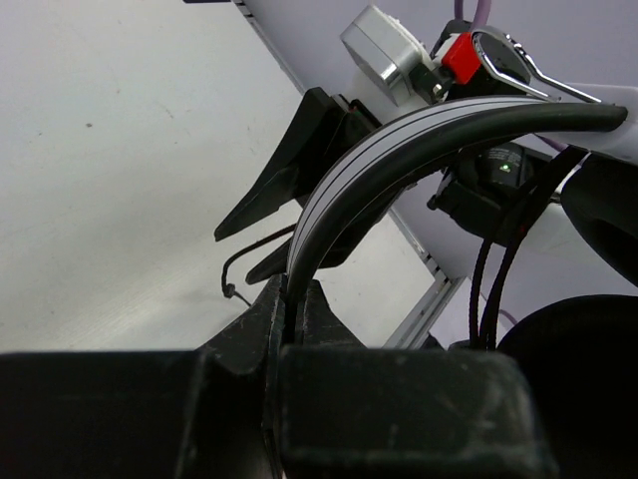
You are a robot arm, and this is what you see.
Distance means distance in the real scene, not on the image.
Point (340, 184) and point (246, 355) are 6.1 cm apart.
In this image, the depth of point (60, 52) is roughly 50.0 cm.
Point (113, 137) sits 49.7 cm from the camera.
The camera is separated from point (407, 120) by 11.7 cm.
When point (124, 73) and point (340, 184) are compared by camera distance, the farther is point (124, 73).
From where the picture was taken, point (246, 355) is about 7.7 cm away.
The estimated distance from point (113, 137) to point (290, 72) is 39.0 cm.
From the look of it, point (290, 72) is 75.8 cm from the camera.
